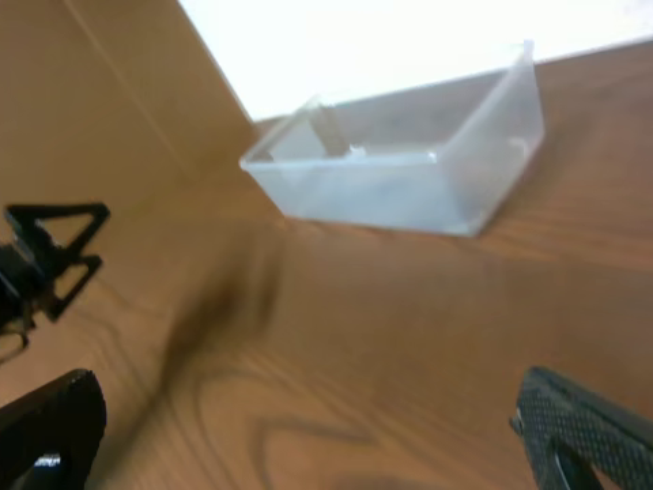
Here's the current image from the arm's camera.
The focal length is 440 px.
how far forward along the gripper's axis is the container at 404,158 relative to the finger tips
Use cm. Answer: 28.5 centimetres.
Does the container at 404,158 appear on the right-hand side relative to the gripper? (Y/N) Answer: Y.
